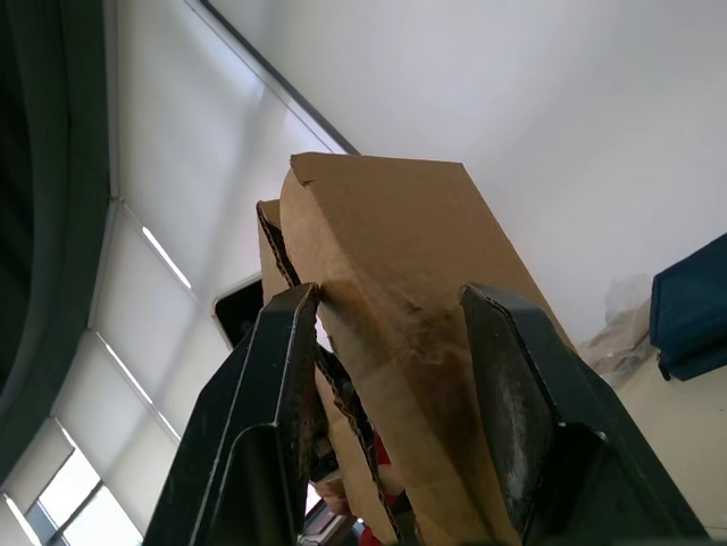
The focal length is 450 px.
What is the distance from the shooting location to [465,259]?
0.396 ft

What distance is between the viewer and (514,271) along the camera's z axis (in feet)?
0.425

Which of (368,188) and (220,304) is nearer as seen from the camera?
(368,188)

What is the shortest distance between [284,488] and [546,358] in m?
0.043

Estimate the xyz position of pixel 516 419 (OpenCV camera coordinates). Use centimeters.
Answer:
(2.4, 2.3, 6.9)

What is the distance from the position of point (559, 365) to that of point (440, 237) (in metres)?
0.061

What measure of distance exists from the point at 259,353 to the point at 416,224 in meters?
0.063

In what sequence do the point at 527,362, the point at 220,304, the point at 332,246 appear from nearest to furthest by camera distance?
1. the point at 527,362
2. the point at 332,246
3. the point at 220,304

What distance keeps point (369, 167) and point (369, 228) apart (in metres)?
0.023

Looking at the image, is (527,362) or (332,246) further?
(332,246)

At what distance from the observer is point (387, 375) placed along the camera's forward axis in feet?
0.307

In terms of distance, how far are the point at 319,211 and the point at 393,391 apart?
0.145ft

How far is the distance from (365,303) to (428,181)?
55 mm

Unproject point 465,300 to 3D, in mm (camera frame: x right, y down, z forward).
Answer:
(20, 6, 89)

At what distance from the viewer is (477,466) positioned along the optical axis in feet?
0.280

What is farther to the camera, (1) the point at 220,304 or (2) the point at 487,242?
(1) the point at 220,304

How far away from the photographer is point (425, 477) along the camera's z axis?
0.288 feet

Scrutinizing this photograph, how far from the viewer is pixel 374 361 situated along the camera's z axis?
3.81 inches

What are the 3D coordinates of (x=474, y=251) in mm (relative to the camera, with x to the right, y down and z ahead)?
(31, -5, 125)

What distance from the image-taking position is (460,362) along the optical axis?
91 mm

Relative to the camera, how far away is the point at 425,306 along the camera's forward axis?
10.1cm

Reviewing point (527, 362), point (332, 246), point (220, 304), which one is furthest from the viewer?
point (220, 304)

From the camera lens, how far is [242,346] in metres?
0.073
